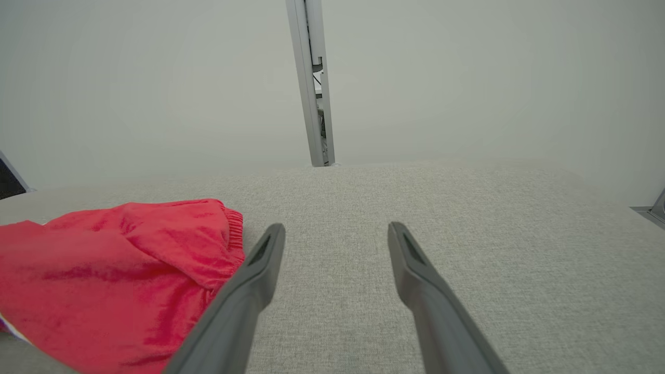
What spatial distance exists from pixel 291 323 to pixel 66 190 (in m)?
0.538

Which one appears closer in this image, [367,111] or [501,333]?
[501,333]

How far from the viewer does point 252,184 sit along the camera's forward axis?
0.373m

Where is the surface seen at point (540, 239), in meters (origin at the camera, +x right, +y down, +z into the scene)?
(0.194, 0.031, 0.234)

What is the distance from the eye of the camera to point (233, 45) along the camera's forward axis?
0.580 m

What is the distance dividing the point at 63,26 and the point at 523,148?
1178 millimetres

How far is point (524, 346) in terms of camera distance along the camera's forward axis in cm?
15.5

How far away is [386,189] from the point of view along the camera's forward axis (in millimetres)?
332

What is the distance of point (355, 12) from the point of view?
0.540 metres

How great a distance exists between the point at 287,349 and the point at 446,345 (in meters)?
0.132

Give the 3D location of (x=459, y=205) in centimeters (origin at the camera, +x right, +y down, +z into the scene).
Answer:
(14.4, -0.2, 28.8)

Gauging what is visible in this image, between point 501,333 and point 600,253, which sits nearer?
point 501,333

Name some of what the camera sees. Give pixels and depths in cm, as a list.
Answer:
- post (311, 83): 62.2 cm

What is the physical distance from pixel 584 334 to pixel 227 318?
0.720 feet

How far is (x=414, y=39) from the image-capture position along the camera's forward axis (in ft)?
1.817

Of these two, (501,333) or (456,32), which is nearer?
(501,333)

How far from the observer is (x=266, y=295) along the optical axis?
8.1 cm

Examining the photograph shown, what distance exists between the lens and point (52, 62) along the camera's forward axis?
0.610 m
